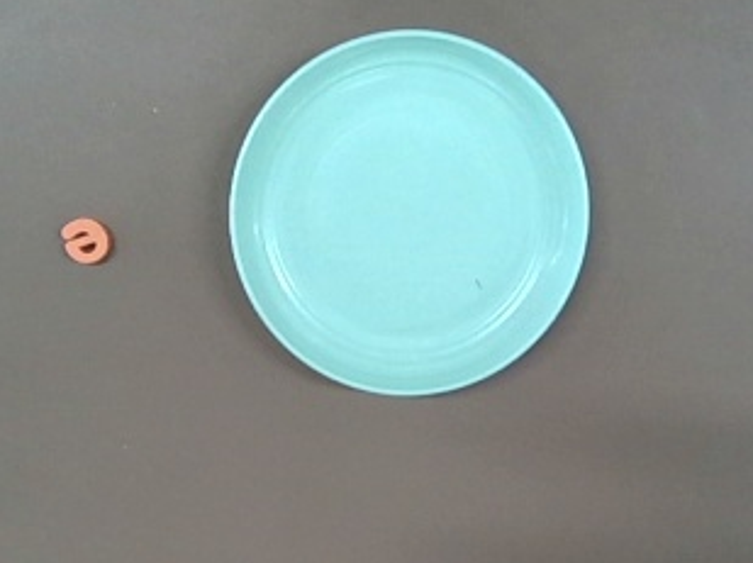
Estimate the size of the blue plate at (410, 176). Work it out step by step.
True size ~ 19.7 cm
Edges: (409, 32), (409, 393)
Size in the image = 393 - 32 = 361 px
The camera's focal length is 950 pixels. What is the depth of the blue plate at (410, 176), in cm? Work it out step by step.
Depth = focal length * true size / size in the image = 950 * 19.7 / 361 = 51.8 cm
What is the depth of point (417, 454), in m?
0.580
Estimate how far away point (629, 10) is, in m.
0.517
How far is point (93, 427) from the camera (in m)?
0.574
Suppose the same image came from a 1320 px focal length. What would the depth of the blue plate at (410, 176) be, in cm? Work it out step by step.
Depth = focal length * true size / size in the image = 1320 * 19.7 / 361 = 72.0 cm
